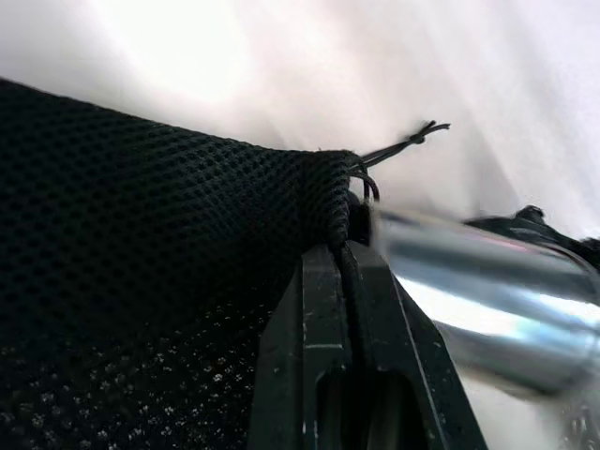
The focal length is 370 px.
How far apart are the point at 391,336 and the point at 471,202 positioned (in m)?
0.189

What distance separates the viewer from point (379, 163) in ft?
0.631

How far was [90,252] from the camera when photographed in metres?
0.095

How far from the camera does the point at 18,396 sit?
0.082 m

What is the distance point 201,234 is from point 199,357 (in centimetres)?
3.4

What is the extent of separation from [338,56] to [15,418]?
196 mm

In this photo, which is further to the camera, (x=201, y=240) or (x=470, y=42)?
(x=470, y=42)

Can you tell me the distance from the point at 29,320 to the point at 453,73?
0.872 feet

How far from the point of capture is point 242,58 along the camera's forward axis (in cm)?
16.6

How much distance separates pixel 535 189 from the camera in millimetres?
267

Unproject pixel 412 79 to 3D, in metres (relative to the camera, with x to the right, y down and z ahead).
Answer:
(0.068, -0.090, 0.225)

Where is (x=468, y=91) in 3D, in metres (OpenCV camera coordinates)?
(0.116, -0.093, 0.254)

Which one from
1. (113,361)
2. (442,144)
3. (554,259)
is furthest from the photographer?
(442,144)

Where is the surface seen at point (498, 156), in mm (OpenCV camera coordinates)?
(136, -48, 253)

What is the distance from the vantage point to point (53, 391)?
0.279ft

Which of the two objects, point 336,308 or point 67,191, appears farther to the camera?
point 67,191

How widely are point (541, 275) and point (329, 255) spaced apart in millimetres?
75

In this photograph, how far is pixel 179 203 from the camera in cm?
10.5

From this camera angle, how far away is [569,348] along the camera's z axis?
0.368ft

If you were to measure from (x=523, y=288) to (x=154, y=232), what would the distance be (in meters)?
0.110

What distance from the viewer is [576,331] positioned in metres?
0.112

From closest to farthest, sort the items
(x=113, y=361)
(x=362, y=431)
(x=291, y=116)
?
(x=362, y=431)
(x=113, y=361)
(x=291, y=116)

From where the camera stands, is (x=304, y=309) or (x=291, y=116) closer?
(x=304, y=309)
